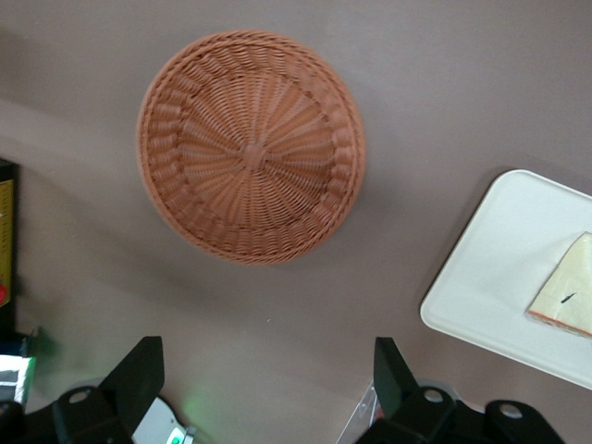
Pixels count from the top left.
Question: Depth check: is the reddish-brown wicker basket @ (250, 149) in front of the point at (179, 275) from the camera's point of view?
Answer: yes

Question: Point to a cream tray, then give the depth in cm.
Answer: (490, 269), 52.5 centimetres

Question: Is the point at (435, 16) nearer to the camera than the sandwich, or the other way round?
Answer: The point at (435, 16) is closer to the camera.

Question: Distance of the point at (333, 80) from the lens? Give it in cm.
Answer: About 41.5 centimetres from the camera.

